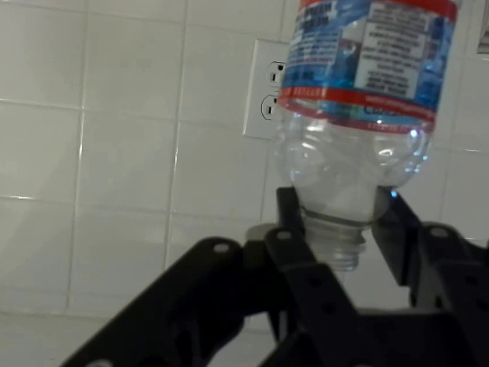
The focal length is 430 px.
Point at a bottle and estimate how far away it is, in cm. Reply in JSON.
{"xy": [380, 4], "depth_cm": 13.3}
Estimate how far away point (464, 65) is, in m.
0.51
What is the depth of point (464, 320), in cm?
8.4
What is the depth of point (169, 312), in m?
0.09
